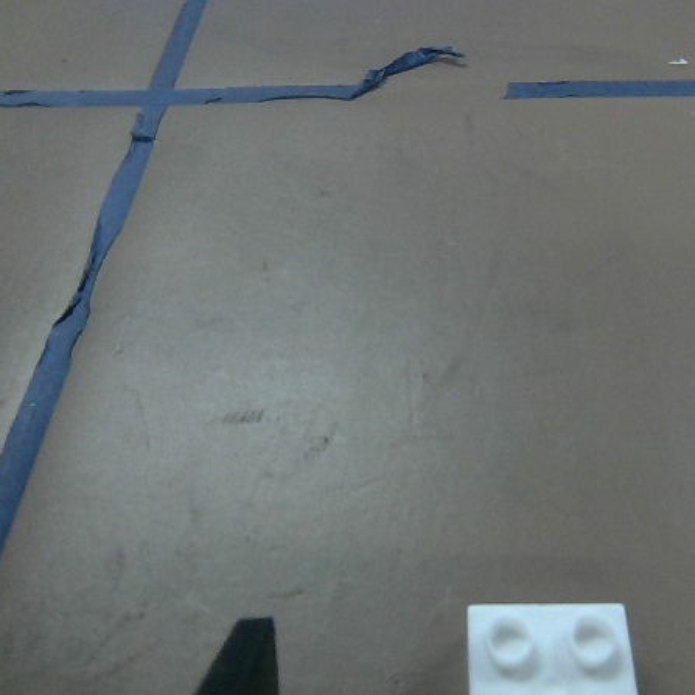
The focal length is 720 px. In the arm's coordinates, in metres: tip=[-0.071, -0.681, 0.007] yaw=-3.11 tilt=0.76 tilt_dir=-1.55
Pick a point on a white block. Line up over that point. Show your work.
White block: pixel (551, 664)
Where the gripper would land: (491, 633)
Error right in the image ≈ 0.011 m
Error up in the image ≈ -0.011 m
Image right, in the arm's axes = (cos(yaw), sin(yaw)) = (cos(-3.11), sin(-3.11)) = (-1.000, -0.032)
Image up, in the arm's axes = (-sin(yaw), cos(yaw)) = (0.032, -1.000)
Move = error right * image right + error up * image up = 0.011 * (-1.000, -0.032) + (-0.011) * (0.032, -1.000) = (-0.011, 0.011) m
Goal = tip + move = (-0.071, -0.681) + (-0.011, 0.011) = (-0.082, -0.670) m
Length of the move = sqrt((-0.011)^2 + 0.011^2) = 0.016 m
Lined up before the move (within 0.02 m)? 0.016 < 0.02, so yes
